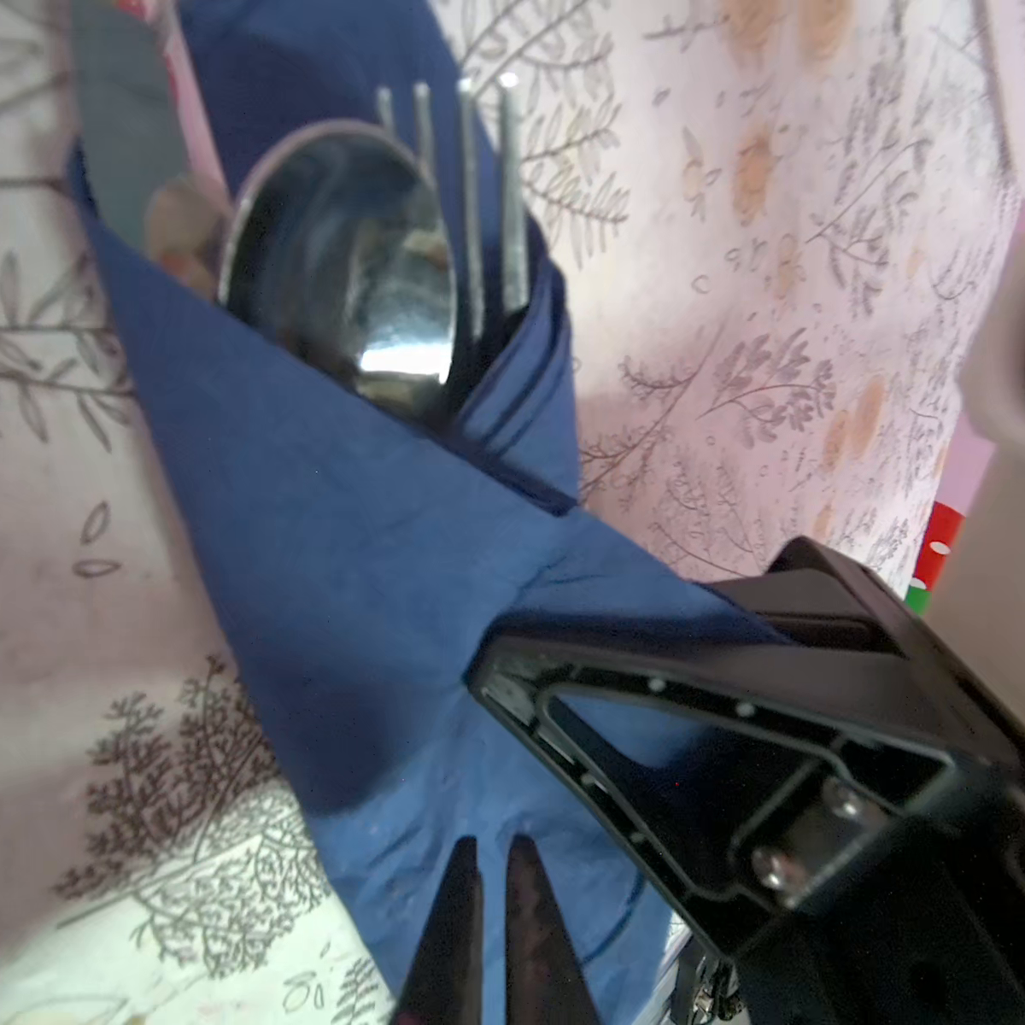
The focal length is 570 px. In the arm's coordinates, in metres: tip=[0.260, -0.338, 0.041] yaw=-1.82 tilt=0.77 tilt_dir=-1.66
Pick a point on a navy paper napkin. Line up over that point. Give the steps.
Navy paper napkin: pixel (377, 539)
Where the gripper would land: (410, 791)
Gap right in the picture ≈ -0.006 m
Gap up in the picture ≈ 0.050 m
Picture right, in the arm's axes = (cos(yaw), sin(yaw)) = (cos(-1.82), sin(-1.82)) = (-0.247, -0.969)
Picture up, in the arm's axes = (-sin(yaw), cos(yaw)) = (0.969, -0.247)
Move = gap right · picture right + gap up · picture up = -0.006 · (-0.247, -0.969) + 0.050 · (0.969, -0.247) = (0.050, -0.007) m
Target = tip + move = (0.260, -0.338) + (0.050, -0.007) = (0.310, -0.345) m
Length of the move = √(0.050² + (-0.007)²) = 0.050 m
Lined up before moving (within 0.02 m)? 0.050 ≥ 0.02, so no
